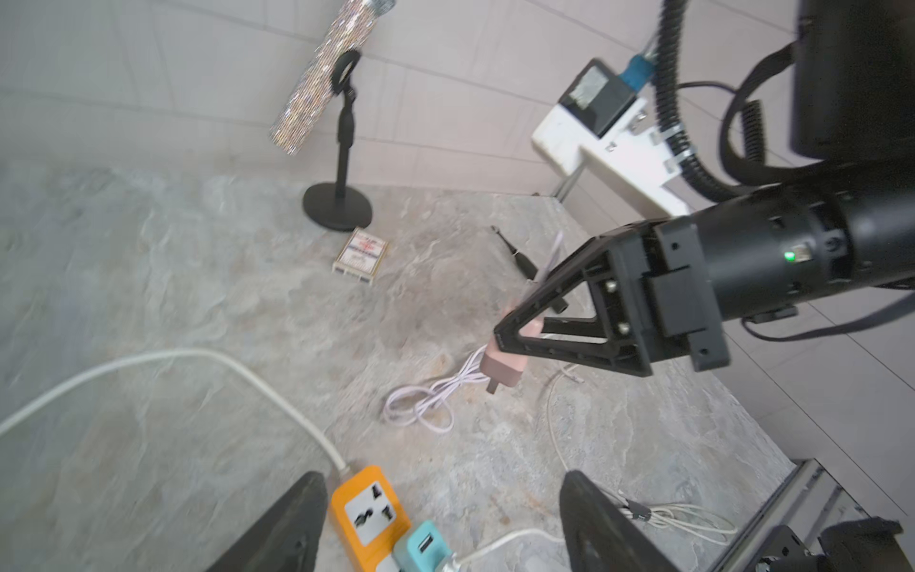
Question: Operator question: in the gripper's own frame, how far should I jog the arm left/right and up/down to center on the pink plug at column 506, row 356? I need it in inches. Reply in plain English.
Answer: It's 1.5 inches right and 1.3 inches down.

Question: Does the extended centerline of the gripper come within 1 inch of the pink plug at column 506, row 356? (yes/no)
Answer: No.

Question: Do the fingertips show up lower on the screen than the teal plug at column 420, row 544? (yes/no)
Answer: No.

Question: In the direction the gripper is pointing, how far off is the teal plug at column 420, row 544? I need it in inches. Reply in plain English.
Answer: 2.9 inches forward.

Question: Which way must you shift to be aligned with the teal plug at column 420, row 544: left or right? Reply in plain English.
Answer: I'm going with left.

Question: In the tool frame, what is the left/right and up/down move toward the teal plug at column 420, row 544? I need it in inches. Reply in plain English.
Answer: It's 0.7 inches left and 6.8 inches down.

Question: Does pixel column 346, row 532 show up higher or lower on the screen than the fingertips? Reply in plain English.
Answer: Pixel column 346, row 532 is lower in the camera image.

